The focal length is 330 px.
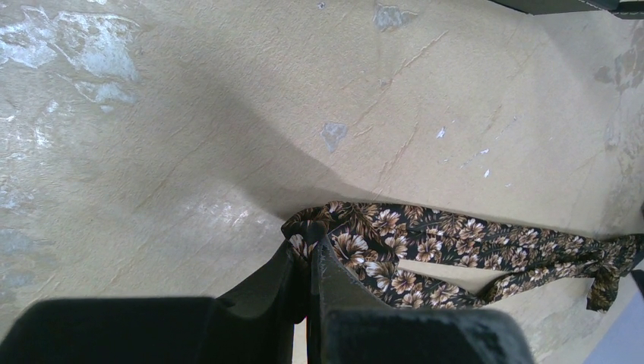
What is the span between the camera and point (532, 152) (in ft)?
0.93

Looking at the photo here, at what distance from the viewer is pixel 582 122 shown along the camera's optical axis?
305 millimetres

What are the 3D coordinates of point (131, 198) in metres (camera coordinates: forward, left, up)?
(0.149, 0.090, -0.006)

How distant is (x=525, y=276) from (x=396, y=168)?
24.2cm

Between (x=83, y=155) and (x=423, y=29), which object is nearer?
(x=83, y=155)

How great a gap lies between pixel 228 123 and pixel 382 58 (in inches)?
3.64

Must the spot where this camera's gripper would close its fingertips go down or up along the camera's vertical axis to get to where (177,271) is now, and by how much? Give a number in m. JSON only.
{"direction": "down", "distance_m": 0.021}

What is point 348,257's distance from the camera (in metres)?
0.21

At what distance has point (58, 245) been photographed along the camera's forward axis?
0.467 feet

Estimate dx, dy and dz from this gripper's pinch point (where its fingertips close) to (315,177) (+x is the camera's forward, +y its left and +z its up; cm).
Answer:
(4.3, -0.1, 3.0)

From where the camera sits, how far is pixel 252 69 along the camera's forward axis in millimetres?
153

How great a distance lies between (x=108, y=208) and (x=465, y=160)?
229 millimetres

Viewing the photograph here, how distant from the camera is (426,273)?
0.28m

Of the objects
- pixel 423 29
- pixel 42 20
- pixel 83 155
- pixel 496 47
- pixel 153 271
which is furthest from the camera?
pixel 496 47

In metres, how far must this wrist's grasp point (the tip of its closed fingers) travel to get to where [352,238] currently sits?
0.06

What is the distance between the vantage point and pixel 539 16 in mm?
227

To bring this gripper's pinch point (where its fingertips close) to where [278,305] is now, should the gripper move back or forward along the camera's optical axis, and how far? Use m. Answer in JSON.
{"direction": "back", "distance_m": 0.076}

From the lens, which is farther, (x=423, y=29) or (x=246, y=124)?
(x=423, y=29)

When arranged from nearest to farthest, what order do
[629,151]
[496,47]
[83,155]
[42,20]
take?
1. [42,20]
2. [83,155]
3. [496,47]
4. [629,151]

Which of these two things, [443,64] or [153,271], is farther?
[443,64]

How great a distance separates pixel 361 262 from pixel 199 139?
12.8 cm

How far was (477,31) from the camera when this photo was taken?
20.6cm

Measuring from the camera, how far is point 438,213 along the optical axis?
252 mm

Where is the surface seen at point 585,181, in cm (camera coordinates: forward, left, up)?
(35.1, -28.1, 0.4)

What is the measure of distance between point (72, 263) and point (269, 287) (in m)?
0.12

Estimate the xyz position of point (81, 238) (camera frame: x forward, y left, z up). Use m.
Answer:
(0.146, 0.111, -0.024)
